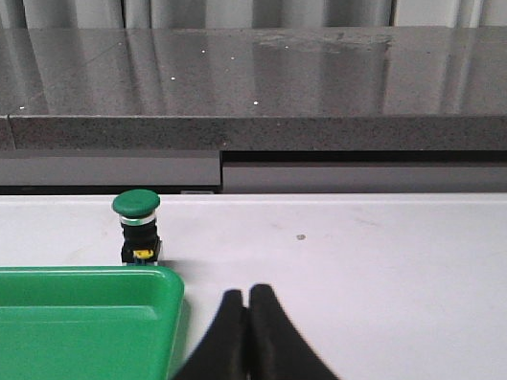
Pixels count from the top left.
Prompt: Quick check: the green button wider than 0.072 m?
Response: no

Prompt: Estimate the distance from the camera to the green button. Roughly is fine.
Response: 0.38 m

